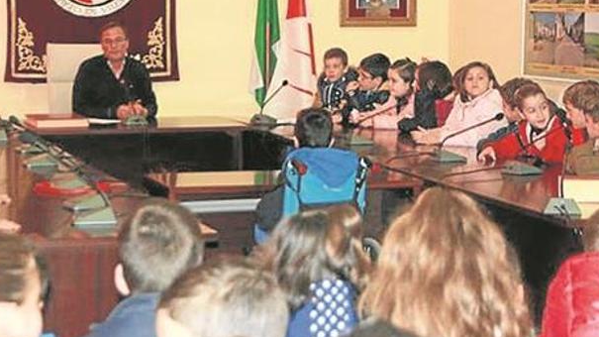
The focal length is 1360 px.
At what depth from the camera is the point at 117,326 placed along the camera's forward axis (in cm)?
302

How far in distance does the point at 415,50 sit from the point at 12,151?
15.4ft

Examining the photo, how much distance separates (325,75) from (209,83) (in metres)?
1.51

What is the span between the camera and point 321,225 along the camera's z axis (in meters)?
3.34

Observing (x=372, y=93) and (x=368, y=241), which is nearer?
(x=368, y=241)

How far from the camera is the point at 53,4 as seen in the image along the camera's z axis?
32.5 feet

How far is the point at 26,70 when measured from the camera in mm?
9896

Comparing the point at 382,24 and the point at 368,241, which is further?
the point at 382,24

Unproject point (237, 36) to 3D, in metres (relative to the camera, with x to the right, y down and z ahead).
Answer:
(-0.48, -1.02, 10.45)

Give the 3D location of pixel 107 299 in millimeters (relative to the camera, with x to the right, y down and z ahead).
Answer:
(-644, 440, 4556)

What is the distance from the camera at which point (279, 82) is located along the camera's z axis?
31.2ft

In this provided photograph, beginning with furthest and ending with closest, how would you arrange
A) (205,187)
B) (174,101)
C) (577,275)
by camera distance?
(174,101) > (205,187) > (577,275)

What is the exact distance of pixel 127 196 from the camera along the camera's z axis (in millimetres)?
5468

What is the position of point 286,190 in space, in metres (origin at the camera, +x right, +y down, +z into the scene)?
(-0.06, 0.10, 5.85)

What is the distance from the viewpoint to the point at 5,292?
8.59 ft

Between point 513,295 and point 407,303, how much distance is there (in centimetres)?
22

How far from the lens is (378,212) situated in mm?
6985

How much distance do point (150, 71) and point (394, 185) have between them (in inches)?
169

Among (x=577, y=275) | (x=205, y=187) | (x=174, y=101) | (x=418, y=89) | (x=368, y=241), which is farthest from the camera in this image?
(x=174, y=101)

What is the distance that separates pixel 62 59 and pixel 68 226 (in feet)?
15.3

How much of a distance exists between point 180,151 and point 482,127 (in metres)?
2.10

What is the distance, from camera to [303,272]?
3.30m

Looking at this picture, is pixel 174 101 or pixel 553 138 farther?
pixel 174 101
